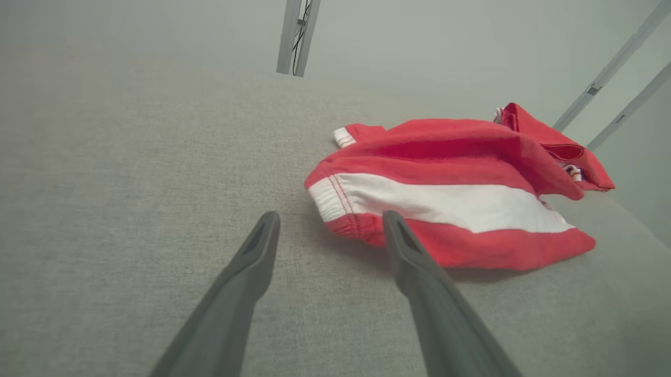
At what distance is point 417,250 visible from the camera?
3.28 inches

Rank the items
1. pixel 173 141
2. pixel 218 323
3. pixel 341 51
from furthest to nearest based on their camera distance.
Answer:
pixel 341 51, pixel 173 141, pixel 218 323

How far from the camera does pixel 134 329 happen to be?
0.366 ft

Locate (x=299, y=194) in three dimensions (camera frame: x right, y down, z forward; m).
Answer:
(-0.028, -0.004, 0.192)

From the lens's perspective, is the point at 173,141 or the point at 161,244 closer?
the point at 161,244

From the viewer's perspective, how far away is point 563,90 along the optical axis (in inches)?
34.30

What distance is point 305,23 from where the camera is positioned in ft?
1.974

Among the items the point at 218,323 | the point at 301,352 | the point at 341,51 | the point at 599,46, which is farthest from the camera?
the point at 599,46

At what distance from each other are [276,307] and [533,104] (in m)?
1.129

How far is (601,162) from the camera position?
2.841 feet

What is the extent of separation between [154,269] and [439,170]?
18.0cm

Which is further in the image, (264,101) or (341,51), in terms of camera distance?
(341,51)

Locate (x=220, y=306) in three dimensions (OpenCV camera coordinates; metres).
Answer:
(-0.029, 0.027, 0.064)

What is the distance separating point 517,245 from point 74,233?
0.867ft

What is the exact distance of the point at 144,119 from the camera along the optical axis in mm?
201

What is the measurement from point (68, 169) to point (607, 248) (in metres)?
0.518

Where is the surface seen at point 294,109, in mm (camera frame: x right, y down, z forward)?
(-47, -102, 286)

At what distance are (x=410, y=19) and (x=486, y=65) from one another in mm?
297

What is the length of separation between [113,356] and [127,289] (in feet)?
0.096

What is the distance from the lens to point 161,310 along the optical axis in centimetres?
11.9

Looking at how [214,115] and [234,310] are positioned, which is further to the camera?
[214,115]

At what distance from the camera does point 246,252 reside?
8.3 cm

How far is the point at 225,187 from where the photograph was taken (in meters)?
0.175
